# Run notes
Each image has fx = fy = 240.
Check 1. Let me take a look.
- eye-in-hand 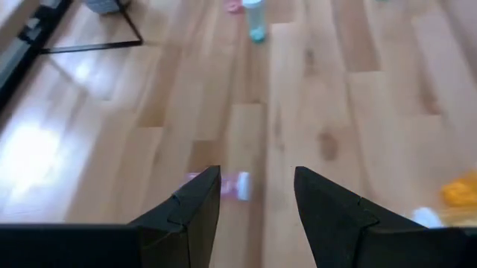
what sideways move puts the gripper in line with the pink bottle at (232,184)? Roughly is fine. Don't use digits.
eighteen millimetres to the left

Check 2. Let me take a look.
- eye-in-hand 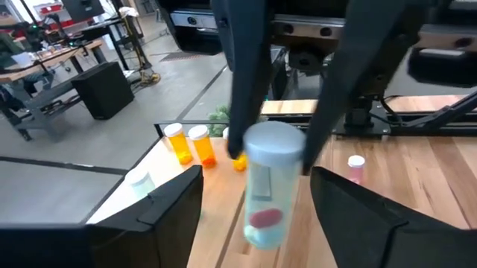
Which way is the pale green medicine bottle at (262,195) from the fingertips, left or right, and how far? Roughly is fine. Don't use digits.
one millimetre to the right

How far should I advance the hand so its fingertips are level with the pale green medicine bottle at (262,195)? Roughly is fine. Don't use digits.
seven millimetres

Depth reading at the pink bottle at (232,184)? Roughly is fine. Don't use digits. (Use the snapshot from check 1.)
two hundred forty-seven millimetres

